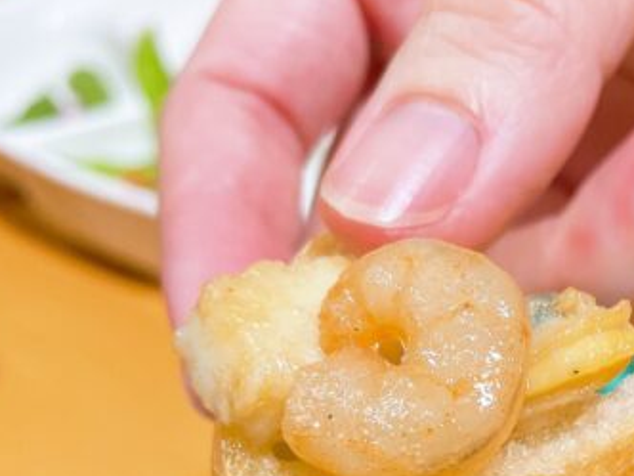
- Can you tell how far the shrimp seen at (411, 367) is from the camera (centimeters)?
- approx. 19.8 centimeters
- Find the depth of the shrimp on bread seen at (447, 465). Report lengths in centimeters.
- approx. 20.0 centimeters
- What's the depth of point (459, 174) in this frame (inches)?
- approx. 8.9 inches
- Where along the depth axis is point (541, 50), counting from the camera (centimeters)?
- approx. 22.7 centimeters
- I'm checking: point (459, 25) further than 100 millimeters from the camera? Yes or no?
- yes
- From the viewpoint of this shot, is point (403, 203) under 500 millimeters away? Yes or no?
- yes
